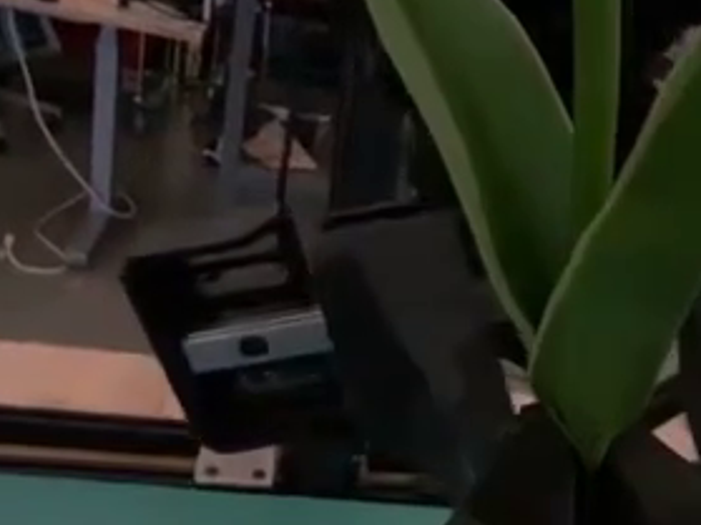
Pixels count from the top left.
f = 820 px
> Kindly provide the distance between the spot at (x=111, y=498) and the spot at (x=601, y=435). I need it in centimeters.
About 50.7 centimeters
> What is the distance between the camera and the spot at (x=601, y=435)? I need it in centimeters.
About 9.0 centimeters
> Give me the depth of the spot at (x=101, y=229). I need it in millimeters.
About 3009 millimeters
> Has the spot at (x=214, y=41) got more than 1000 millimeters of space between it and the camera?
Yes
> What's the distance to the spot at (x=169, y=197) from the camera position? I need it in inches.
About 131.2 inches
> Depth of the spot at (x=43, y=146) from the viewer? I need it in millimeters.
About 3589 millimeters
